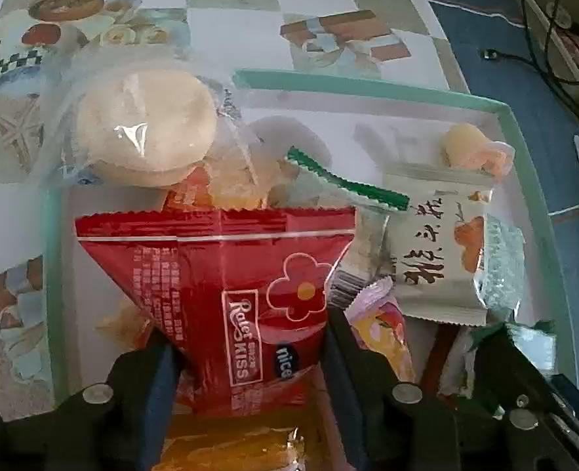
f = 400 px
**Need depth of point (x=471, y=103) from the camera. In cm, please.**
25.5 centimetres

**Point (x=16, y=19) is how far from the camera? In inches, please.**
7.5 inches

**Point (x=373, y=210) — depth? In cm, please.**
19.8 centimetres

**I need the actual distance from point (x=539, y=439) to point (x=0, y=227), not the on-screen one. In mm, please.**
223 millimetres

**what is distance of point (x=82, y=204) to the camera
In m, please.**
0.175 metres

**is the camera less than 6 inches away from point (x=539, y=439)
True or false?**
true

